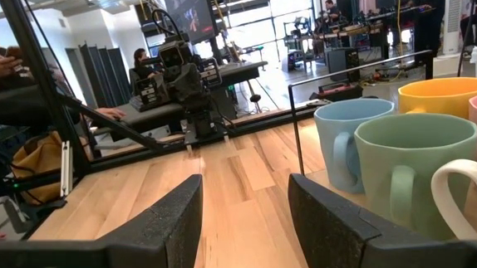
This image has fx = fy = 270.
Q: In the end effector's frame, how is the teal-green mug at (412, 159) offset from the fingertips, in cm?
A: 13.4 cm right, then 3.2 cm down, then 9.0 cm forward
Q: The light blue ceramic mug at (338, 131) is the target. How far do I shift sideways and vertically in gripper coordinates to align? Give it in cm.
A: 11.6 cm right, then 4.2 cm down
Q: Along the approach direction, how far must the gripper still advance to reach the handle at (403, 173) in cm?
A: around 8.6 cm
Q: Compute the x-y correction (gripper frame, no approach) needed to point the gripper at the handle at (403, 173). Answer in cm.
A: 12.7 cm right, then 4.2 cm down
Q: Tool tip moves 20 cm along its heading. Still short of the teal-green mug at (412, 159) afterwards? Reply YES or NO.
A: NO
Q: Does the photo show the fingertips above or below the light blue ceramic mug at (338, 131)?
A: below
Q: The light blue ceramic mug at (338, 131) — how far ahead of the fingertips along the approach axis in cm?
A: around 18.5 cm
